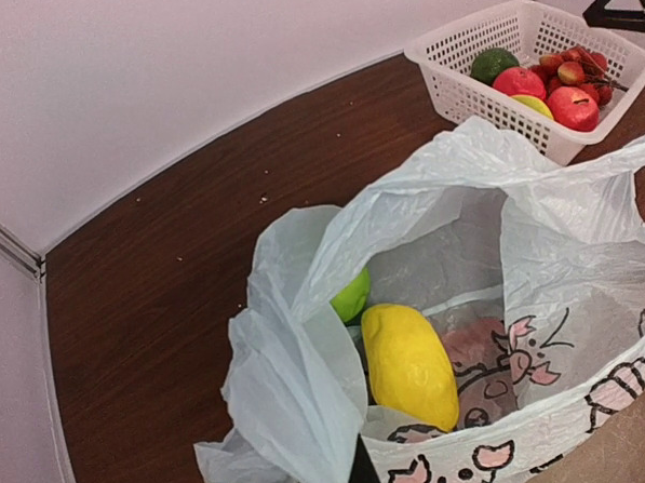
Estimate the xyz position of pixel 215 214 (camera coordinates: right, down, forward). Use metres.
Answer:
(-0.135, -0.035, 0.446)

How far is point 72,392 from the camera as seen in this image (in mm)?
340

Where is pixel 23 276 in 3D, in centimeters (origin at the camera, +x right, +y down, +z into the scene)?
(-51.3, 5.3, 47.6)

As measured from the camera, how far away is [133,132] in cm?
48.7

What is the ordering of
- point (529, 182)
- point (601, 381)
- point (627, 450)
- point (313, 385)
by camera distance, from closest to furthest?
1. point (313, 385)
2. point (601, 381)
3. point (529, 182)
4. point (627, 450)

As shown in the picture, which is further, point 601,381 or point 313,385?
point 601,381

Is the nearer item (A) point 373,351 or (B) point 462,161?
(B) point 462,161

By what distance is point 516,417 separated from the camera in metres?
0.134

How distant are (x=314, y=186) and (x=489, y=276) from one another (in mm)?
228

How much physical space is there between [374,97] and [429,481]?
1.673 ft

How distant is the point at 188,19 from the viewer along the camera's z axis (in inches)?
16.56

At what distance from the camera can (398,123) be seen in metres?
0.478

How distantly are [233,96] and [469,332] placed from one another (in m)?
0.475

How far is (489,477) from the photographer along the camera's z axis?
0.124m

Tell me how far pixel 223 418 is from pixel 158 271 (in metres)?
0.201

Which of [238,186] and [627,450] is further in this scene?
[238,186]

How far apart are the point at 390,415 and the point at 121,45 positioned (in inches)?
20.89

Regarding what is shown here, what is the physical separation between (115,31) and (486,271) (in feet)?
1.764

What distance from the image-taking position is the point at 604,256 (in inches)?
8.68

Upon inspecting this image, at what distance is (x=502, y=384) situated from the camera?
263 millimetres

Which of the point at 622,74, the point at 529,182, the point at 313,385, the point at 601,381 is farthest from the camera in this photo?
the point at 622,74

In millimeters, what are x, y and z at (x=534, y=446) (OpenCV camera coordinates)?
(95, 92, 126)

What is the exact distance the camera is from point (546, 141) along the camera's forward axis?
320mm
